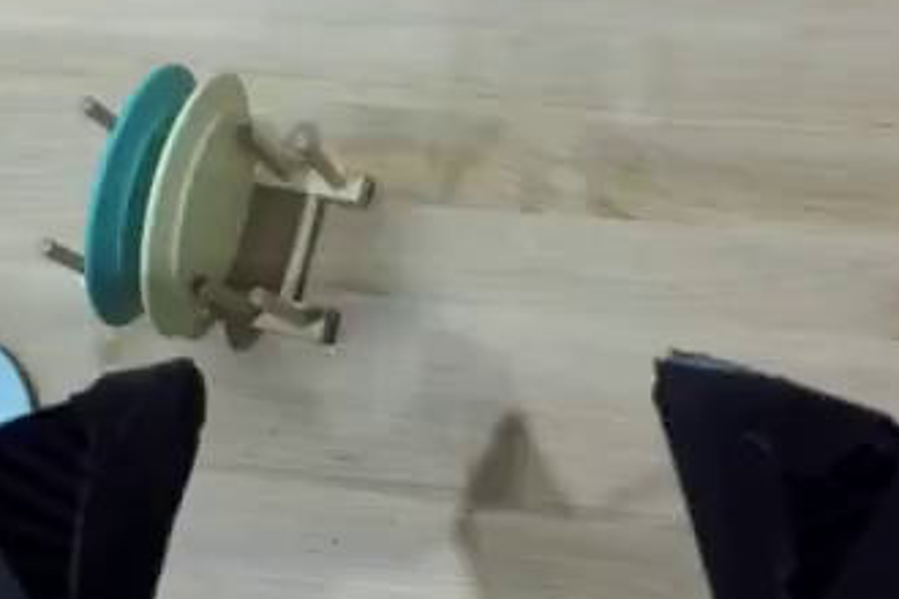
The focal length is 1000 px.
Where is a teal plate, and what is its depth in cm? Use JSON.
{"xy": [153, 107], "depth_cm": 39.1}
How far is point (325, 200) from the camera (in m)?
0.487
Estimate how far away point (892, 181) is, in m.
0.441
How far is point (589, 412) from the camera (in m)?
0.446
